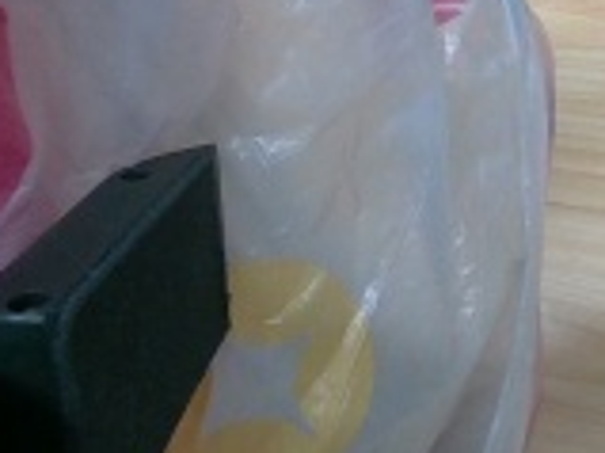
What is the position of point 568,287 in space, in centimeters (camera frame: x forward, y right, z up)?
(25.4, 8.4, -1.9)

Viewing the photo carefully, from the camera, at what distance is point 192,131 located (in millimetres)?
134

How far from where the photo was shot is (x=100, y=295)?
0.074 m

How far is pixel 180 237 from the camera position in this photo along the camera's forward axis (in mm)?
89

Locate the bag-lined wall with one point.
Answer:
(24,66)

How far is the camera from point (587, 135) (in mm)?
289

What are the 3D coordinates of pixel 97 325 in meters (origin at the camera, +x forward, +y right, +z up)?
(0.073, -0.016, -0.008)

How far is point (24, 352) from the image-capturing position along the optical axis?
6.9 centimetres

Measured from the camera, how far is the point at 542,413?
23.3 cm

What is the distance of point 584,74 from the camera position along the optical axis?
1.015 feet

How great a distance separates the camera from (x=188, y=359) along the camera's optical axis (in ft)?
0.302
